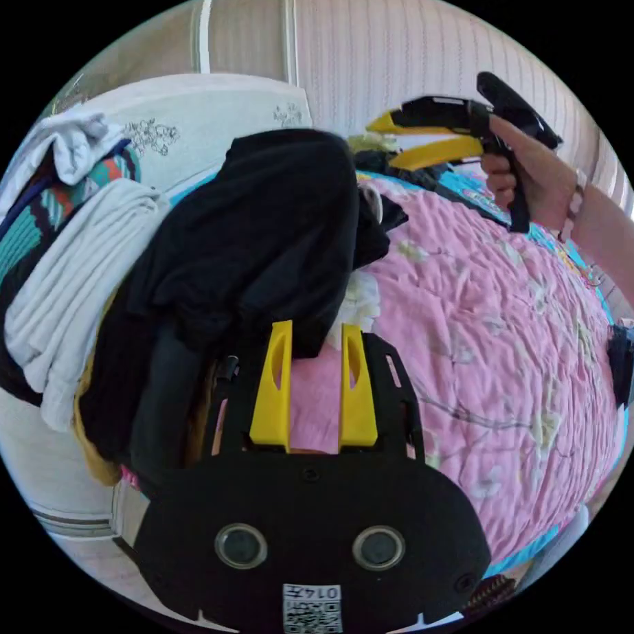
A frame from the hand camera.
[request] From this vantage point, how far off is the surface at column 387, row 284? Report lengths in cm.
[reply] 34.8 cm
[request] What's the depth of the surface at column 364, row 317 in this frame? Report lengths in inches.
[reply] 11.7 in
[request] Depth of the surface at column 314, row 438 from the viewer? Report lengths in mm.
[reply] 196 mm
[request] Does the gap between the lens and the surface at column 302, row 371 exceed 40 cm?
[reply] No
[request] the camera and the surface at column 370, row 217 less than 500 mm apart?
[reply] Yes
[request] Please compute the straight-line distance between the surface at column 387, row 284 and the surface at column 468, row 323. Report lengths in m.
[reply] 0.171 m
